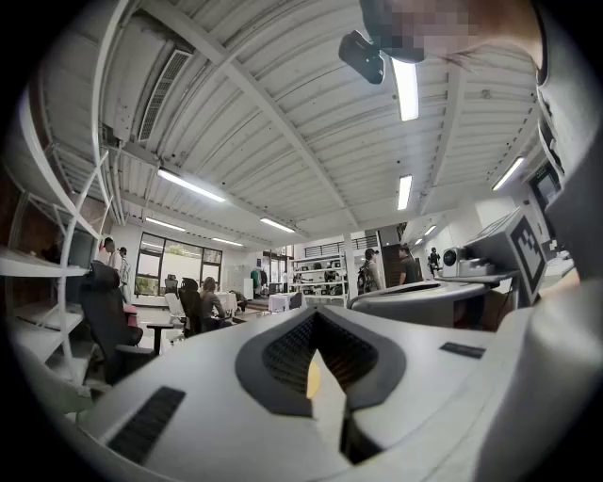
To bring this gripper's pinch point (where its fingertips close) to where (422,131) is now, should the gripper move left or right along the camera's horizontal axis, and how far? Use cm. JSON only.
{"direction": "right", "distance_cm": 146.3}

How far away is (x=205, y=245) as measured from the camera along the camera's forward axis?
4313mm

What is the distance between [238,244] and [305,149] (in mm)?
4187

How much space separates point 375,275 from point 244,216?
3.279m

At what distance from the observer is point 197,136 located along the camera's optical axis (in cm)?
125.3

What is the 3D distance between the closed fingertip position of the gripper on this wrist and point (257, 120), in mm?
1893

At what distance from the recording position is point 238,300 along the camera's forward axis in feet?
12.648

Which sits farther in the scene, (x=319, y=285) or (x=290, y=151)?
(x=319, y=285)

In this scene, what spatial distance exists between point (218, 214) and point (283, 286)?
321.9cm

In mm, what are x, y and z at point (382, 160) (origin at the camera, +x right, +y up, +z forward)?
(1128, 1246, 1889)

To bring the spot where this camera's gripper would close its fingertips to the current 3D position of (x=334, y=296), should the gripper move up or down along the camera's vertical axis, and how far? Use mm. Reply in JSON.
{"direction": "down", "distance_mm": 1463}

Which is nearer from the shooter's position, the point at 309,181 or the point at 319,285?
the point at 309,181

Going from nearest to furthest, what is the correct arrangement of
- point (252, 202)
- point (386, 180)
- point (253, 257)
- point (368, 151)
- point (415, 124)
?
point (415, 124) < point (368, 151) < point (386, 180) < point (252, 202) < point (253, 257)

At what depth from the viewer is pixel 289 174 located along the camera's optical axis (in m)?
2.186

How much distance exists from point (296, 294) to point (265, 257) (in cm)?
230.7

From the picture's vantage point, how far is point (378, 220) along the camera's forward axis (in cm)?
391.9

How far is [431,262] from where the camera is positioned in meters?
3.901

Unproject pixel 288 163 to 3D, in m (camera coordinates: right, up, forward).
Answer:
(-0.308, 1.152, 1.943)

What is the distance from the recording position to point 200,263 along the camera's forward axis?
167.50 inches

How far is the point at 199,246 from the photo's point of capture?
4.258m

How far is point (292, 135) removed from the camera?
134.5cm

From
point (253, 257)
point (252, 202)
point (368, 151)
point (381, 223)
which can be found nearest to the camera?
point (368, 151)

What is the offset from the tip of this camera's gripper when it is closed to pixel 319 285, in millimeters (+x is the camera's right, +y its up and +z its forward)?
(291, -1256, 3952)

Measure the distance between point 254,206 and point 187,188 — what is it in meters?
1.444

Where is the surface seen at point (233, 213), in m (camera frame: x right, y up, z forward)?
(-1.877, 0.687, 3.227)

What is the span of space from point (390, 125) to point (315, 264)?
11.981ft

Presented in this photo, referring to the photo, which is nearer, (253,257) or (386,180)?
(386,180)
